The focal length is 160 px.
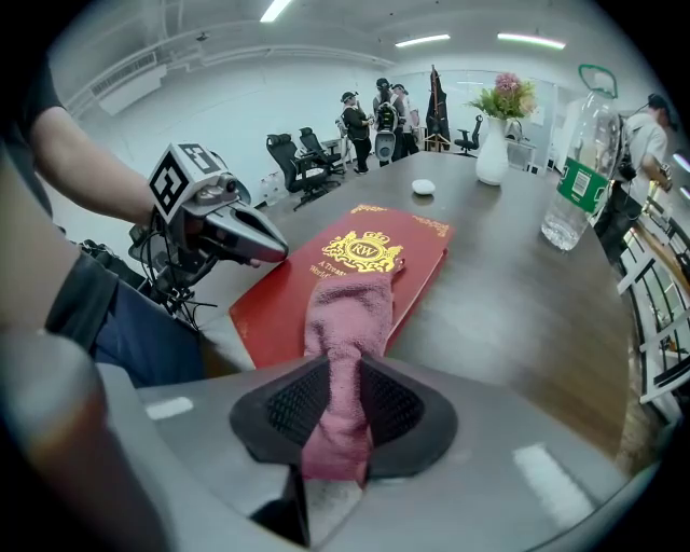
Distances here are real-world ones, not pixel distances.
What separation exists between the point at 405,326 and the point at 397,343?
0.89 inches

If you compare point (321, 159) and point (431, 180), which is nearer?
point (431, 180)

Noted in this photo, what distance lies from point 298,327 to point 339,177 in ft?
11.640

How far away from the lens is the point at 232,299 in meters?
0.263

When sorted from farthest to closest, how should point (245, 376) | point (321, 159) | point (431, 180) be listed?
point (321, 159) → point (431, 180) → point (245, 376)

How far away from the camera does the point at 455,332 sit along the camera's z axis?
0.154m

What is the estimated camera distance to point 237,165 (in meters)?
2.186

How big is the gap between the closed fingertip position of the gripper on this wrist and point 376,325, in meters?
0.036

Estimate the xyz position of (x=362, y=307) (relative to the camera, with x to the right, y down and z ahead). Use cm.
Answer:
(1.3, 2.3, 12.1)

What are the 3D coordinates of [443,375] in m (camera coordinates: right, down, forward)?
(0.048, 0.049, 0.066)

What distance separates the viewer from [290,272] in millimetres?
204

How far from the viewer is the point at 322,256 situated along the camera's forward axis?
21.2 centimetres

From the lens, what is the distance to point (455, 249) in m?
0.230

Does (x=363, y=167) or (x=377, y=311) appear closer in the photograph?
(x=377, y=311)

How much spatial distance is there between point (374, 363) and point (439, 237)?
0.554 feet

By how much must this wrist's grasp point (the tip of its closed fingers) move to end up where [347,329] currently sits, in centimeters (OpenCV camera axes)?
(0.8, -1.5, 0.6)

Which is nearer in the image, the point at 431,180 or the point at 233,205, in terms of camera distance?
the point at 233,205

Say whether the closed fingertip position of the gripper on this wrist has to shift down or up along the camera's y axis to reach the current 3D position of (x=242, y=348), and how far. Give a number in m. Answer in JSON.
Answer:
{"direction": "down", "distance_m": 0.047}

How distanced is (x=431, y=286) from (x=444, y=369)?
0.340ft

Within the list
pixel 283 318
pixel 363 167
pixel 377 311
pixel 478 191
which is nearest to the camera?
pixel 377 311

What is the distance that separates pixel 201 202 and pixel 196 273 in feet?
0.348

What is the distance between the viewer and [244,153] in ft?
7.061

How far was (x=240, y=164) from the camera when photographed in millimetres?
2210

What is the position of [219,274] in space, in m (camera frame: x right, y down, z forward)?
(-0.299, -0.006, 0.328)

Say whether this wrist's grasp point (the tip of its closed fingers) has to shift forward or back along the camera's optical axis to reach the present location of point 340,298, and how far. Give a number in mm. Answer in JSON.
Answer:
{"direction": "forward", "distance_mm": 22}

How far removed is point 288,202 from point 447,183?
9.253 ft

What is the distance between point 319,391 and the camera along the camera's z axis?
88 mm
